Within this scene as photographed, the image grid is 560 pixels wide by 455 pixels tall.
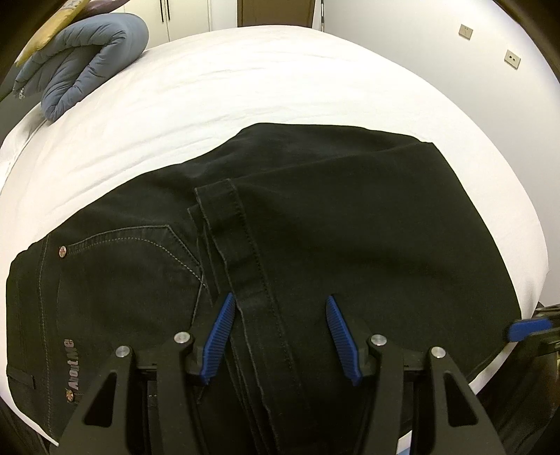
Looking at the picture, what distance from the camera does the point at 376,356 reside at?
7.5 cm

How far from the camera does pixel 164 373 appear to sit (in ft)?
0.192

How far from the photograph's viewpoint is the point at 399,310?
138mm

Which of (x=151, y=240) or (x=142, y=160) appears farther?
(x=142, y=160)

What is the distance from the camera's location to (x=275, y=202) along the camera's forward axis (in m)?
0.154

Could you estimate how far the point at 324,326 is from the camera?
0.128 metres

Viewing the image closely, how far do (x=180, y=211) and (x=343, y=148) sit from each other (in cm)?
16.6

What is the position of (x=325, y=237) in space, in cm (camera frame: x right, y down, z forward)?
(3.4, 0.0, 15.2)

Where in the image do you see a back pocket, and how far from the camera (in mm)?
(133,266), 145 mm

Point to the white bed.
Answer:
(245,87)

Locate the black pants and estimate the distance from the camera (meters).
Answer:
(315,227), 0.153 meters

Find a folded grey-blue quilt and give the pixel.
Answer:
[87,59]

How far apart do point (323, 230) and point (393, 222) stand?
0.218 ft

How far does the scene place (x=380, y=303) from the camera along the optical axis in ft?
0.457

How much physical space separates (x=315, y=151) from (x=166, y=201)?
0.477ft

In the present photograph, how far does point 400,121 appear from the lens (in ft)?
0.820

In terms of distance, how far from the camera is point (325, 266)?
147 millimetres

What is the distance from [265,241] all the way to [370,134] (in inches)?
6.75

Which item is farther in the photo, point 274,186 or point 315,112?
point 315,112

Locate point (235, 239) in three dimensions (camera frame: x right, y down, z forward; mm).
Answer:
(-29, 2, 146)

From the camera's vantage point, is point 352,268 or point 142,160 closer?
point 352,268
